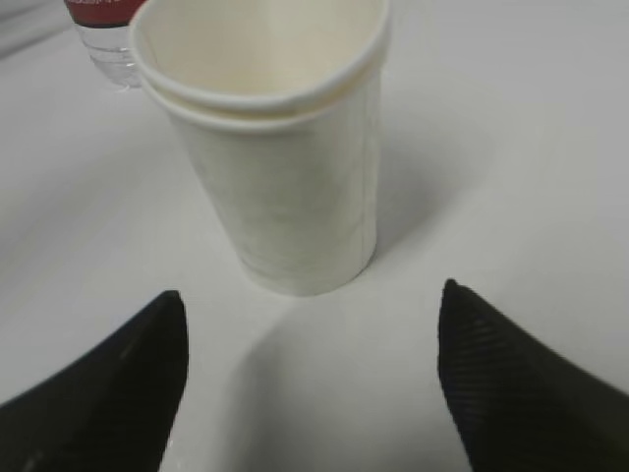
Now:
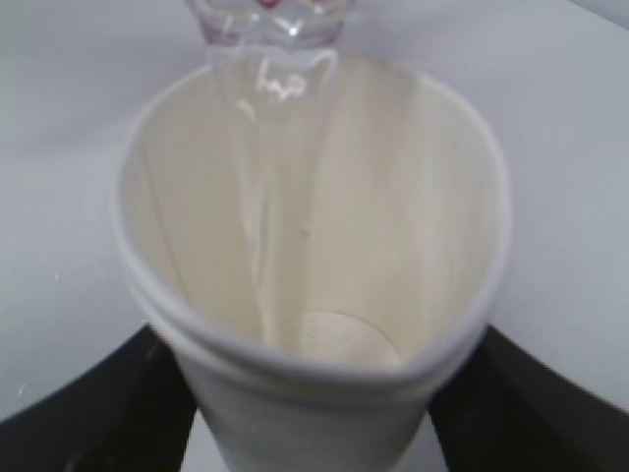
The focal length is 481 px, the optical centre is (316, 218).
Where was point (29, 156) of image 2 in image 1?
[31, 91]
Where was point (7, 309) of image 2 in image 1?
[56, 167]
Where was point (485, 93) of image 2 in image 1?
out of view
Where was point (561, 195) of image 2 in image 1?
[439, 19]
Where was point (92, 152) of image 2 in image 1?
[80, 78]
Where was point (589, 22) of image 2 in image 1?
out of view
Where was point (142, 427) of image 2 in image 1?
on the gripper
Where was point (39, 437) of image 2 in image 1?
on the gripper
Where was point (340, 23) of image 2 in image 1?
out of view
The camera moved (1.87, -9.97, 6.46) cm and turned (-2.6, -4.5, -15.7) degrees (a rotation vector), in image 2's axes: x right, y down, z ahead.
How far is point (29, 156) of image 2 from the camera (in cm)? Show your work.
Match in image 1: (31, 91)
Lens distortion: small
Corrected for the turn = (31, 91) rotated by (2.6, 4.5, 15.7) degrees = (121, 7)
Parallax in y = 7 − 156 = -149 px
Pixels from centre = 7 − 218 = -211 px
Depth = (focal length × move down − pixels from centre × move ahead) / parallax = (481 × (-9.97) − (-211) × 6.46) / (-149) = (-4795.57 − (-1363.06)) / (-149) = -3432.51 / (-149) = 23.0 cm
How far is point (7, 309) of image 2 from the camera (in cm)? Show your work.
Match in image 1: (56, 167)
Lens distortion: small
Corrected for the turn = (56, 167) rotated by (2.6, 4.5, 15.7) degrees = (126, 86)
Parallax in y = 86 − 309 = -223 px
Pixels from centre = 86 − 218 = -132 px
Depth = (focal length × move down − pixels from centre × move ahead) / parallax = (481 × (-9.97) − (-132) × 6.46) / (-223) = (-4795.57 − (-852.72)) / (-223) = -3942.85 / (-223) = 17.7 cm
